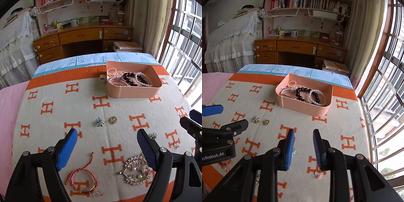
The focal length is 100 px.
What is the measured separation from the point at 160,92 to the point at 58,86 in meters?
0.37

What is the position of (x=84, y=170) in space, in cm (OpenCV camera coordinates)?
(-3.9, 15.2, 16.7)

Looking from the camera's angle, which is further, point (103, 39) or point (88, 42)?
point (88, 42)

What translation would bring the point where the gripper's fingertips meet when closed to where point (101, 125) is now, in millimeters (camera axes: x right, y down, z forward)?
(-6, 20, 105)

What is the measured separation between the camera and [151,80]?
0.32 meters

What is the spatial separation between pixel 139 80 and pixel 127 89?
0.367ft

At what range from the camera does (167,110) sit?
248 millimetres

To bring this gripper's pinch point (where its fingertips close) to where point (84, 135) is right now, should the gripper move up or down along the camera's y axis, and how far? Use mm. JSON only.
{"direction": "down", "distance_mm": 44}

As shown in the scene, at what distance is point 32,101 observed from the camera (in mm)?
291

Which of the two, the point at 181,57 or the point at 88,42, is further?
the point at 88,42

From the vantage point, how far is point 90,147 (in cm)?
20.2

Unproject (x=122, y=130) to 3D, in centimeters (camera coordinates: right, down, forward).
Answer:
(5.3, 7.3, 22.3)

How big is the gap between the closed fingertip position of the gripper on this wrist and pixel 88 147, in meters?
0.11

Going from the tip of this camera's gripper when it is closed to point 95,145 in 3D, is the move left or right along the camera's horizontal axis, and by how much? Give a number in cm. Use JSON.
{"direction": "left", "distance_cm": 2.1}

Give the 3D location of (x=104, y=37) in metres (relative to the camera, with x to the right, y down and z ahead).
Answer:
(0.028, -0.710, 0.904)

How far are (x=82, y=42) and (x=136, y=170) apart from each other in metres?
1.52

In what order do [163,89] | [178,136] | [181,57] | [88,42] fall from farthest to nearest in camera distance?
[88,42] → [181,57] → [163,89] → [178,136]

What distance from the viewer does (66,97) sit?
29.3cm

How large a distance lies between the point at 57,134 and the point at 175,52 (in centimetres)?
102.9

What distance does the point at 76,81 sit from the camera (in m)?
0.34

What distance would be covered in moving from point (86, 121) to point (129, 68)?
0.822 feet

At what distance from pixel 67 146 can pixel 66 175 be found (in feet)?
0.50

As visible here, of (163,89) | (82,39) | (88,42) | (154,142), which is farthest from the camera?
(88,42)

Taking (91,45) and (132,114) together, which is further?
(91,45)

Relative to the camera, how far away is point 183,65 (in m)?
0.98

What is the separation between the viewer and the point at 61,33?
79.4 centimetres

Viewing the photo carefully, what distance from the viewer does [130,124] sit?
231 mm
